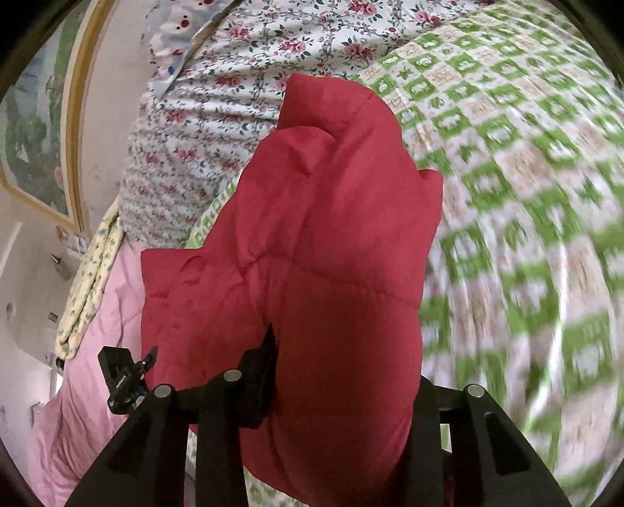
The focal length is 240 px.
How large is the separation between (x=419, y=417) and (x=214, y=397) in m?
0.06

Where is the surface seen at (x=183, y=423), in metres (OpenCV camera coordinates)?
(-0.048, 0.056, 0.063)

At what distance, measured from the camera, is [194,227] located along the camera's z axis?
0.68m

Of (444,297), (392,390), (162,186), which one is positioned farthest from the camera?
(162,186)

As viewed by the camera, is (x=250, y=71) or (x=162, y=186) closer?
(x=250, y=71)

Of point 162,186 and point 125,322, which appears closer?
point 162,186

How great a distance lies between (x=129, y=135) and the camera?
42.1 cm

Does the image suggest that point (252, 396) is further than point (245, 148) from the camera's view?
No

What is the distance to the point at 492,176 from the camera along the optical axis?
0.15 meters

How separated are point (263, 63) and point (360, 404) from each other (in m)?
0.47

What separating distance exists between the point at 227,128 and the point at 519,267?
521mm

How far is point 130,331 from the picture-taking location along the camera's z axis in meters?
0.62

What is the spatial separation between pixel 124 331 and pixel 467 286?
90.4 centimetres

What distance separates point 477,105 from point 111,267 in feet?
3.50

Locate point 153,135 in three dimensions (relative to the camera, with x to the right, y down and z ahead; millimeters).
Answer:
(-376, -302, 398)

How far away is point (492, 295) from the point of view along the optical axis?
0.13 m

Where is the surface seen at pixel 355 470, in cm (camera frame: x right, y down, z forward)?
(1.2, 6.3, 5.3)

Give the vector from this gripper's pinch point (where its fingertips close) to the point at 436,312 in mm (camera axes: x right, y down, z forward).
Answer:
(87, -3, 29)

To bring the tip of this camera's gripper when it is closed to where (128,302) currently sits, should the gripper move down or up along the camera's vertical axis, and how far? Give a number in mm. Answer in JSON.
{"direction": "down", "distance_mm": 89}

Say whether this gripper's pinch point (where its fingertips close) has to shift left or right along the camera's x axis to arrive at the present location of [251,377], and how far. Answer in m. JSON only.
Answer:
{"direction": "left", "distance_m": 0.025}

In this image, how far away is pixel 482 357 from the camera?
118mm

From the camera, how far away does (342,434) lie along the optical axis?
0.06 m

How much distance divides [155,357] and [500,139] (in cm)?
49.7

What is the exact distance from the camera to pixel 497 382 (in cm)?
10.2

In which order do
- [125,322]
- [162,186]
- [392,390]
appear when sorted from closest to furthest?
1. [392,390]
2. [162,186]
3. [125,322]

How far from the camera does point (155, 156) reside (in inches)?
17.65

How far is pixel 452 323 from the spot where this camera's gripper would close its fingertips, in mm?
95
